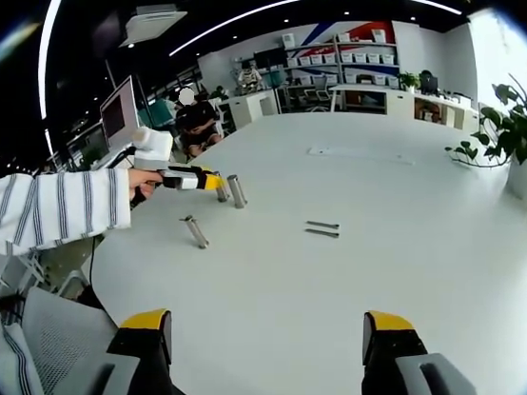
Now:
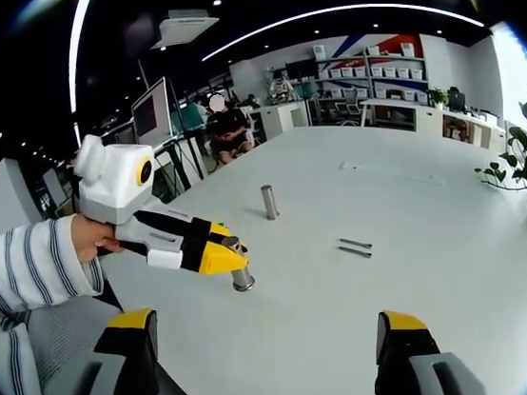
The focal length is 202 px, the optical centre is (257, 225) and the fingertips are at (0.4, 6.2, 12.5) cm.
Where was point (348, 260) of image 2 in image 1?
[316, 242]
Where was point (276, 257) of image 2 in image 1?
[245, 245]
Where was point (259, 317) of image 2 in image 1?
[233, 305]
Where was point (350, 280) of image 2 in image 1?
[319, 262]
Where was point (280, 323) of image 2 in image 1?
[253, 309]
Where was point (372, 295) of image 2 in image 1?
[342, 277]
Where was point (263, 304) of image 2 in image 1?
[236, 292]
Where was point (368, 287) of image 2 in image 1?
[338, 268]
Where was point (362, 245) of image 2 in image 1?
[329, 226]
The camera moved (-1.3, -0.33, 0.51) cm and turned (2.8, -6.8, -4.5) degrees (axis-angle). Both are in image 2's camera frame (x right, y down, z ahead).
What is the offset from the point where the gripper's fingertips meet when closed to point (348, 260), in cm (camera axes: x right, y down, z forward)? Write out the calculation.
Match in image 1: (316, 242)
Lens distortion: small
Corrected for the turn = (316, 242) rotated by (-2.8, 6.8, 4.5) degrees = (341, 259)
Parallax in x = 341 − 348 = -7 px, too small to triangulate
Estimated depth ≈ 26.0 cm
Right of the camera ≈ 12.7 cm
Down from the camera ≈ 4.9 cm
Offset = (right, down, depth) − fingertips = (12.7, 4.9, 26.0) − (0.4, 6.2, 12.5) = (12.3, -1.3, 13.5) cm
Between the fingers? no
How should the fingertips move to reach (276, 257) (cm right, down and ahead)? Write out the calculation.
Match in image 1: (245, 245)
Lens distortion: small
Corrected for the turn = (245, 245) rotated by (-2.8, 6.8, 4.5) degrees = (267, 255)
Parallax in x = 267 − 276 = -9 px, too small to triangulate
Estimated depth ≈ 30.4 cm
Right of the camera = (x − centre x) × depth / focal length = (276 − 257) × 30.4 / 202 = 2.9 cm
Down from the camera = (y − centre y) × depth / focal length = (257 − 225) × 30.4 / 202 = 4.8 cm
Offset = (right, down, depth) − fingertips = (2.9, 4.8, 30.4) − (0.4, 6.2, 12.5) = (2.5, -1.4, 17.9) cm
Between the fingers? no
